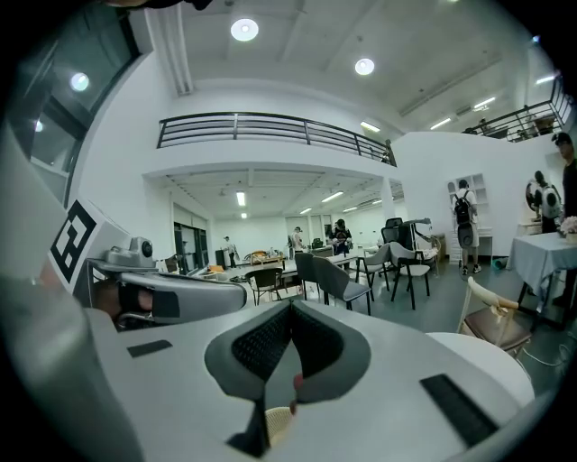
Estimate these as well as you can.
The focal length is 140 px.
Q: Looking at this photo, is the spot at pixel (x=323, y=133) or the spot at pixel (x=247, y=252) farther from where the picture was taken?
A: My answer is the spot at pixel (x=247, y=252).
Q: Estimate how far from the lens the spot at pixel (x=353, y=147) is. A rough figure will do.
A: Looks like 327 cm.
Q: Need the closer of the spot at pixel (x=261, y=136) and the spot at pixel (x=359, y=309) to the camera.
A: The spot at pixel (x=359, y=309) is closest.
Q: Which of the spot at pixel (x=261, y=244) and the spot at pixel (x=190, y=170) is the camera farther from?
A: That would be the spot at pixel (x=261, y=244).
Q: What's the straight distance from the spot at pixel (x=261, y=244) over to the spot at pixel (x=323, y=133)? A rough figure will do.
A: ~508 cm
